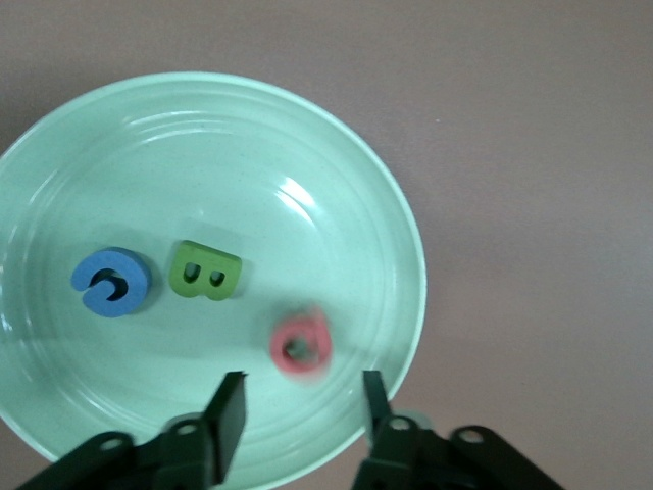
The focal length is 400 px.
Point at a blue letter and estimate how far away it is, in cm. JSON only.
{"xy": [109, 282], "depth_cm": 17.7}
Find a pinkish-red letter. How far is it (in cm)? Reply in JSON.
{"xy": [300, 345], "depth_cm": 20.4}
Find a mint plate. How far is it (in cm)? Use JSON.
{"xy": [393, 219], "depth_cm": 18.7}
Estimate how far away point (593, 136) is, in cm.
21.8
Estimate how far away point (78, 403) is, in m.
0.186
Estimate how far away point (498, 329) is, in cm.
23.3
